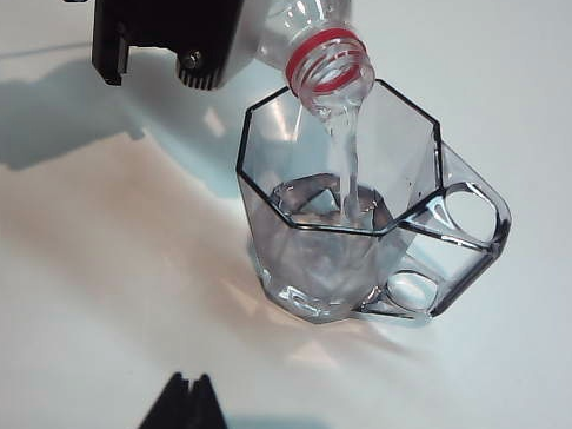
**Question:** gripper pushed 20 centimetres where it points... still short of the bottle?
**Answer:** No.

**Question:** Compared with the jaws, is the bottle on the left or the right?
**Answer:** Right.

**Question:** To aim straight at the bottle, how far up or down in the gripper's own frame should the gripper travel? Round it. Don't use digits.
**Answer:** Up two centimetres.

